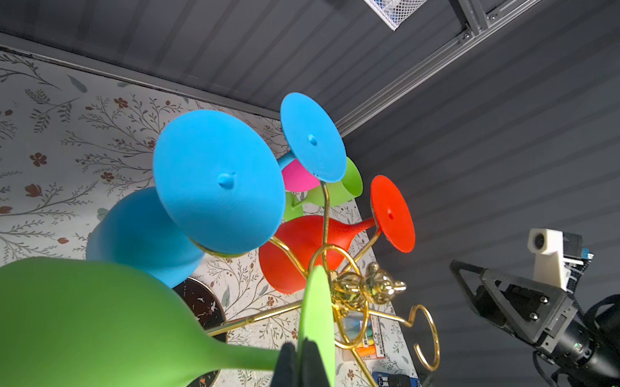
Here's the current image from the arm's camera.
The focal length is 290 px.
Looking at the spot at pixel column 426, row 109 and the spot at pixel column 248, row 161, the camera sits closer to the spot at pixel column 248, row 161.
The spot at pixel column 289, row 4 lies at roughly 50 cm from the camera.
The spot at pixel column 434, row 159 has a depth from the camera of 80 cm.
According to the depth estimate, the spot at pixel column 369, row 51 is 68 cm from the camera.
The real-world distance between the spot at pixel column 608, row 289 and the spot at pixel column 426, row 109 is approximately 52 cm.
